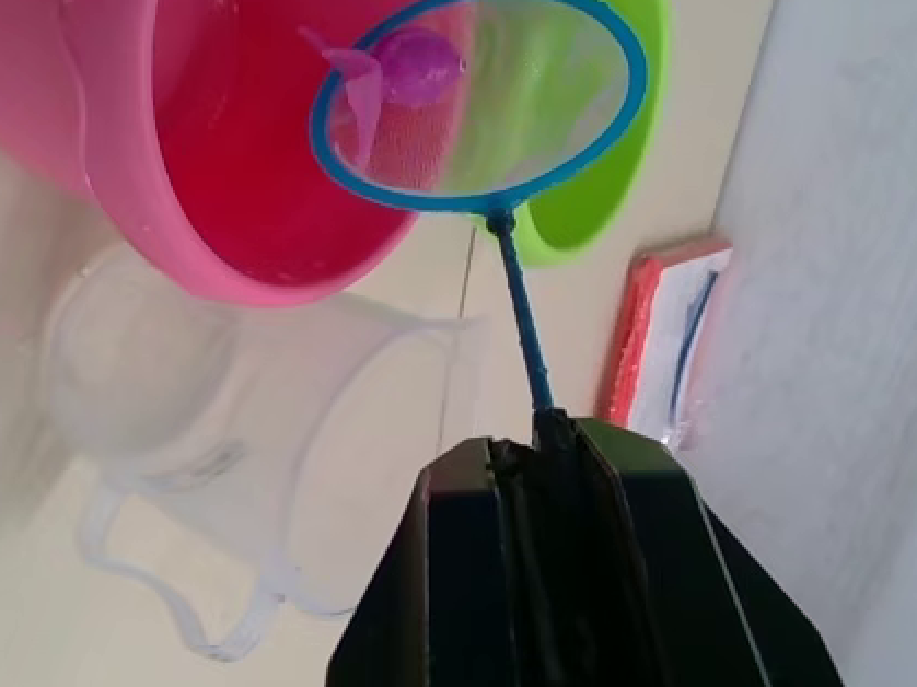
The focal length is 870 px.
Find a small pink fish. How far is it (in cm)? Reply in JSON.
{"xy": [414, 64], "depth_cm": 19.8}
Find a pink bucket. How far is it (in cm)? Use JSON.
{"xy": [128, 51], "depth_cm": 14.5}
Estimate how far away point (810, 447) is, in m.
0.79
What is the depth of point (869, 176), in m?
0.68
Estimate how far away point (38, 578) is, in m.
0.28
